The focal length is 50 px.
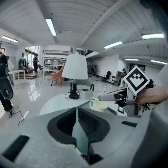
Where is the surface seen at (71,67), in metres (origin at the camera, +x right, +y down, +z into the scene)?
(-0.082, -0.108, 0.304)

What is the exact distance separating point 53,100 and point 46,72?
3.61 metres

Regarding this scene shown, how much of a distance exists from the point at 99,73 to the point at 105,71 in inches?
29.52

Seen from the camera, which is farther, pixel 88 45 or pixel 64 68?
pixel 88 45

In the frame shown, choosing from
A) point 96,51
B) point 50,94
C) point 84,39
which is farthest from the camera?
point 96,51

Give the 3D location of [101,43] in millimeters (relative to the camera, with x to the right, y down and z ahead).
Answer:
(1242, -2723, 2758)

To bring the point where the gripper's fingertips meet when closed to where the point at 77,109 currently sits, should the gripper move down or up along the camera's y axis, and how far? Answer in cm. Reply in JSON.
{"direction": "down", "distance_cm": 12.1}

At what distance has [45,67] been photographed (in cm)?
260.7

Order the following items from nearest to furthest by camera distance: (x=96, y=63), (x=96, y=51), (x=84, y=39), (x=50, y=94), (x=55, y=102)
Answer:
(x=55, y=102) < (x=50, y=94) < (x=84, y=39) < (x=96, y=51) < (x=96, y=63)

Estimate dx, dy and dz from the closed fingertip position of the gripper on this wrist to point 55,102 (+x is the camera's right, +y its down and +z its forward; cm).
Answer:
(-21.1, 9.2, 21.8)

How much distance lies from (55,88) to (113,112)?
217.4 centimetres

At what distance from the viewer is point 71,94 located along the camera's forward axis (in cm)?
42.6

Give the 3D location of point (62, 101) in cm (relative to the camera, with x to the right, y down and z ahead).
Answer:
(-17.0, 14.3, 35.5)

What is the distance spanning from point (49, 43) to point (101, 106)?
4.57m

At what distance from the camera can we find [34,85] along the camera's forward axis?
167.8cm

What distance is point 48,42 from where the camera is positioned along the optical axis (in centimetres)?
235.1

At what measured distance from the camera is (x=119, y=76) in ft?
13.85

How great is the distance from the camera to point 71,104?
348 millimetres

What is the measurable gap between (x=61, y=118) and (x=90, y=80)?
4385 mm

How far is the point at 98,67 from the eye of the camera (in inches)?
216.13

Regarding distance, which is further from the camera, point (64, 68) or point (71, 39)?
point (71, 39)

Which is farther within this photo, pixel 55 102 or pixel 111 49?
pixel 111 49

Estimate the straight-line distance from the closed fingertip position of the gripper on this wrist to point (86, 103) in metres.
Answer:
0.30

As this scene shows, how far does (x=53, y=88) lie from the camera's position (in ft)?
6.23

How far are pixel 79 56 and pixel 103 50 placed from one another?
4753mm

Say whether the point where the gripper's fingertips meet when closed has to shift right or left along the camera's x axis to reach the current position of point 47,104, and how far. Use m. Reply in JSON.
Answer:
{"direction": "left", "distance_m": 0.252}

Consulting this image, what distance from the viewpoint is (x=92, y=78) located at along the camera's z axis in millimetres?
4488
